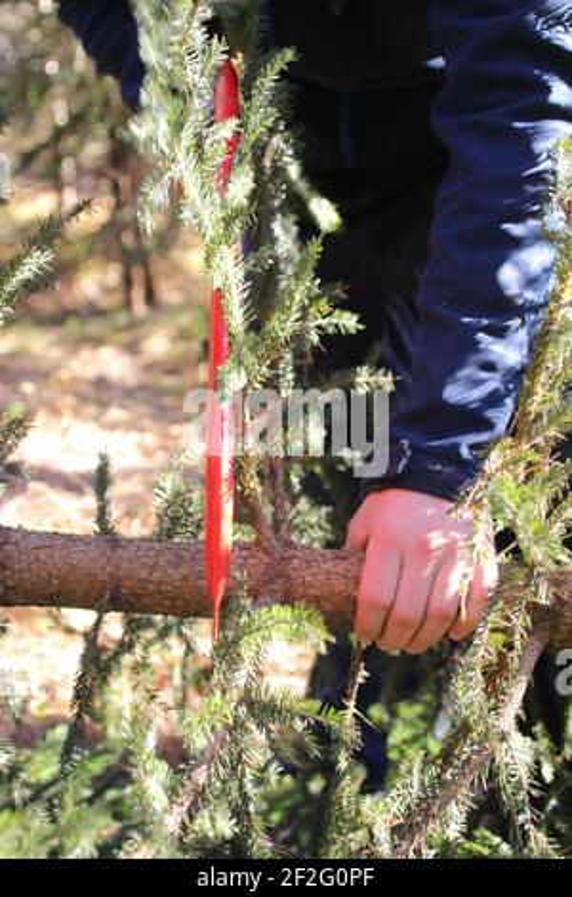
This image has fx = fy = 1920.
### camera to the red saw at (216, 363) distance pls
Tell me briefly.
Close to 138 centimetres.

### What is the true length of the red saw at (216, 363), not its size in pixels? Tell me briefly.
Somewhere around 41 centimetres.

